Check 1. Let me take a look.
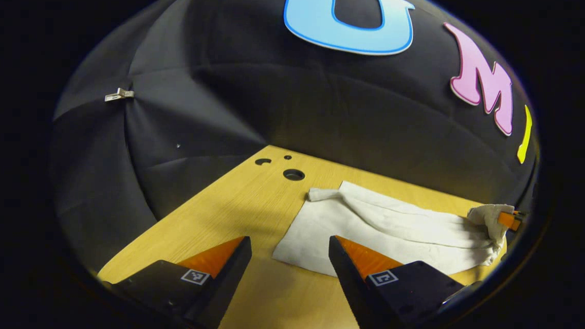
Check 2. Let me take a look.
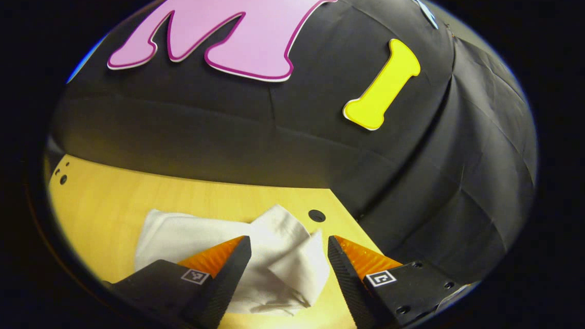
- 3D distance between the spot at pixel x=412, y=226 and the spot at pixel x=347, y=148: 76 centimeters
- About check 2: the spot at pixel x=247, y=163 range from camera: 35 centimeters
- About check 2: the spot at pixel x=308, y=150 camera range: 37 centimeters
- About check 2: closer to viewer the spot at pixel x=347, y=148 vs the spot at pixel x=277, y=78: The spot at pixel x=277, y=78
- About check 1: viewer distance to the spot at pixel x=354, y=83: 29 centimeters
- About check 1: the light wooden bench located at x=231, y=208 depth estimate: 26 centimeters
